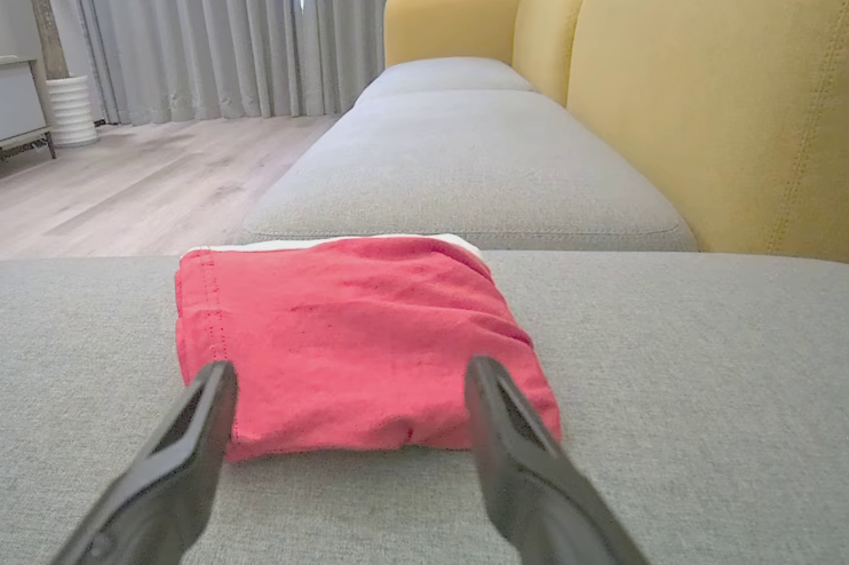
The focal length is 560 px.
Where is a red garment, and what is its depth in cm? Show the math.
Pixel: (349, 321)
Endpoints: (178, 355), (529, 337)
Size in pixels = sqrt((529 - 178)^2 + (355 - 337)^2) = 351 px
Physical size ≈ 16.6 cm
Depth = focal length * physical size / size in pixels = 560 * 16.6 / 351 = 26.5 cm
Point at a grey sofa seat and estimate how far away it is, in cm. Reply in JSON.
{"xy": [823, 432], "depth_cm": 25.0}
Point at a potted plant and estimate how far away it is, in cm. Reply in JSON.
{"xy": [74, 133], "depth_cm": 314.4}
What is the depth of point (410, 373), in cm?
24.6
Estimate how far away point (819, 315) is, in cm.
34.9
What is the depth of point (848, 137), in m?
0.496
